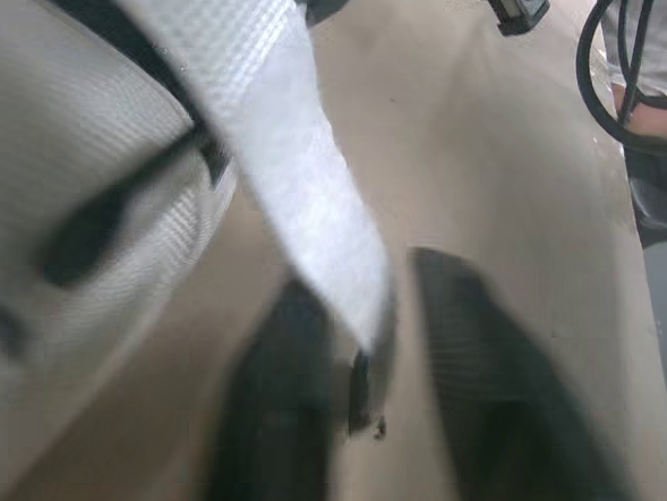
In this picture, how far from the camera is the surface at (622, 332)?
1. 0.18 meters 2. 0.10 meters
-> 1.
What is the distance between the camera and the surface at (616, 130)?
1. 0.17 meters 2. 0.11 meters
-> 1.
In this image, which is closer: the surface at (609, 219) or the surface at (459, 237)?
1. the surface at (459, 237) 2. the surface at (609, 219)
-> 1.
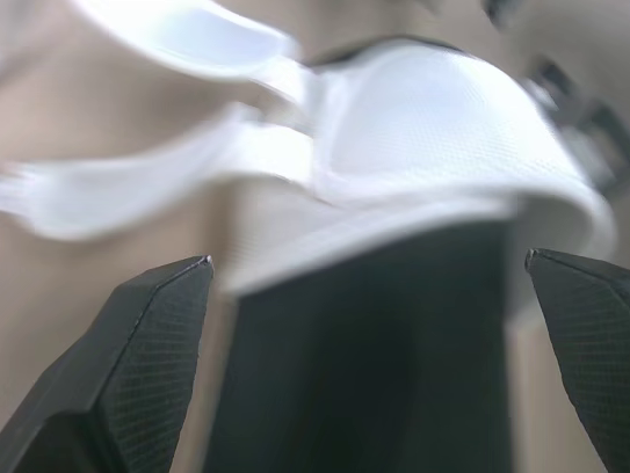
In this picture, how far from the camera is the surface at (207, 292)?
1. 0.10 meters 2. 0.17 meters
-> 1.
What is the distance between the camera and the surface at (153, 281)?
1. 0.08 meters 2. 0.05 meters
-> 1.
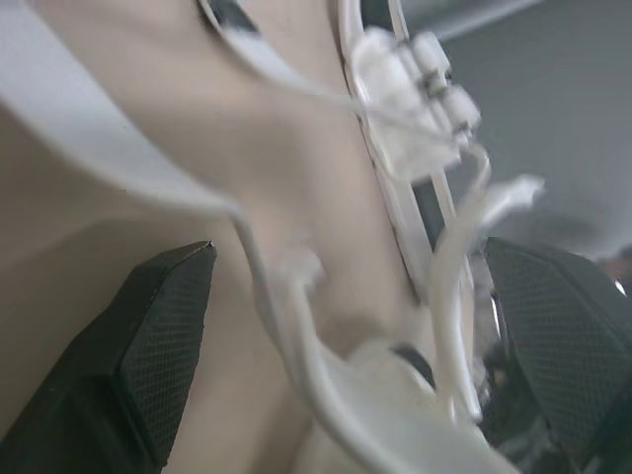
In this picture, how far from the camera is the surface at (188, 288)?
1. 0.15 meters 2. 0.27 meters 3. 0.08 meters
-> 3.
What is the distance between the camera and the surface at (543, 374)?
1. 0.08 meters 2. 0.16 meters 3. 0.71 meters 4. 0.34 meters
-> 1.
